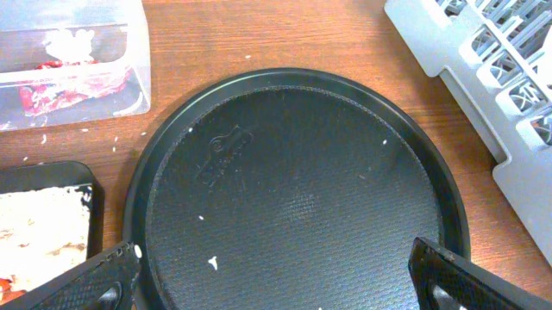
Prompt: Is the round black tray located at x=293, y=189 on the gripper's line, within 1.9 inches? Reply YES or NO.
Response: NO

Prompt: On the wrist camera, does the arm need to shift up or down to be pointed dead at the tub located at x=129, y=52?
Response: I'd say up.

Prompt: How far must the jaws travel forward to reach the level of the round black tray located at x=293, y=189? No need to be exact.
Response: Something like 8 inches.

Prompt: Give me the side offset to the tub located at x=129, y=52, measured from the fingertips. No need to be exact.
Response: About 5 inches to the left, I think.

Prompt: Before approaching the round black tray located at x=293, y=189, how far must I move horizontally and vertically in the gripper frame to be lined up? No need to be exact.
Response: You'd move 1 inch to the right and 4 inches down.

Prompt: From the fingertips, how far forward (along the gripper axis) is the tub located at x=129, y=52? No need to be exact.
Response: Approx. 8 inches.

